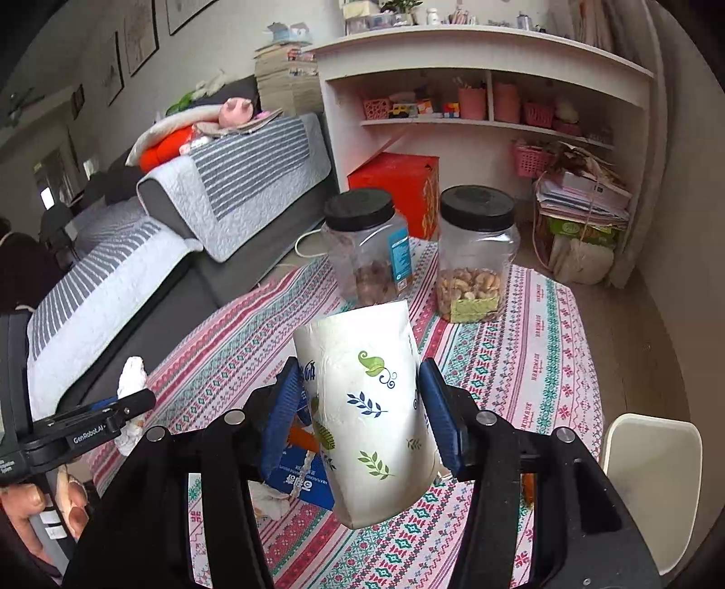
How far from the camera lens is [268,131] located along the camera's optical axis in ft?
2.555

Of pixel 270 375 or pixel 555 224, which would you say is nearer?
pixel 270 375

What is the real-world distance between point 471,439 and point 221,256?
80.7cm

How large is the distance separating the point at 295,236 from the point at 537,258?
928 mm

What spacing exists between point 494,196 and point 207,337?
19.22 inches

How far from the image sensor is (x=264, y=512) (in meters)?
0.211

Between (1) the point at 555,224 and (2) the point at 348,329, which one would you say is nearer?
(2) the point at 348,329

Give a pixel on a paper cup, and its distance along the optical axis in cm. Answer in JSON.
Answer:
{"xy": [371, 408], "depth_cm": 9.6}

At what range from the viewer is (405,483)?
0.298 feet

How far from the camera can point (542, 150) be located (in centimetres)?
73.9

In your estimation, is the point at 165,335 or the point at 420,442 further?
the point at 165,335

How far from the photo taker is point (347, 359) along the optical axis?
0.100 metres

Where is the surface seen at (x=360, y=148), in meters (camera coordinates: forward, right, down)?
(0.949, -0.011, -0.554)

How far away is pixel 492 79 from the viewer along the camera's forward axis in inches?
26.53

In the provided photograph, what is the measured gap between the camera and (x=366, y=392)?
3.81 inches

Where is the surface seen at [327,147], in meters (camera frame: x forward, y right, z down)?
(1.094, -0.158, -0.648)

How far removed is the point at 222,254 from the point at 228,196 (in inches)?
6.85

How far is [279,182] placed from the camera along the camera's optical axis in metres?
0.891
